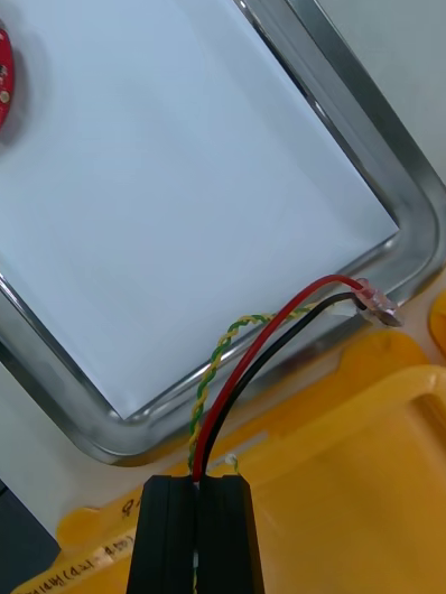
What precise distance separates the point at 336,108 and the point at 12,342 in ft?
0.75

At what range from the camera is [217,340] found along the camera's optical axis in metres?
0.28

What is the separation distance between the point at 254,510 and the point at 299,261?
18.1 cm

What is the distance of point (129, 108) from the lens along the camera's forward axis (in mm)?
243

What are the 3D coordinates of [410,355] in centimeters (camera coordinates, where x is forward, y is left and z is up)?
(25.6, -10.5, -3.3)

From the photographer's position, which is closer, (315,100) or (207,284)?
(315,100)

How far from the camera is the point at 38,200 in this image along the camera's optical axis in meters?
0.26

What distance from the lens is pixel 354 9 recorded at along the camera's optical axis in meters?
0.23

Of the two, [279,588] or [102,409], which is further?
[279,588]

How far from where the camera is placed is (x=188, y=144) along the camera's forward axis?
24.7cm

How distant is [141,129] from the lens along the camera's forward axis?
0.808 feet

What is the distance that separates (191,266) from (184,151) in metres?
0.07

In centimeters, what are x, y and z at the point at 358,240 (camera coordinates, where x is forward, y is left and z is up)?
(25.9, -7.8, 3.3)

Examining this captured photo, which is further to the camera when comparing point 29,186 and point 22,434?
point 22,434

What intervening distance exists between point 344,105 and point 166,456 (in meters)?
0.24

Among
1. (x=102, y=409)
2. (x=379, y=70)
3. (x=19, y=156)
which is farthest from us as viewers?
(x=102, y=409)

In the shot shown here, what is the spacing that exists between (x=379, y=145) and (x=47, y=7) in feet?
0.64

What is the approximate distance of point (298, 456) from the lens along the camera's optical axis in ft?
0.75

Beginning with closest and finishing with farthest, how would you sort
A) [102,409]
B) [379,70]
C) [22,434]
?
[379,70] < [102,409] < [22,434]

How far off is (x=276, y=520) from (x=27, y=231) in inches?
10.22

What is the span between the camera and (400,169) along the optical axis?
222mm

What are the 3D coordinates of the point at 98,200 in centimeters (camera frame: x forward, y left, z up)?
(25.9, 7.5, 5.8)

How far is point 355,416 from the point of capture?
0.22m
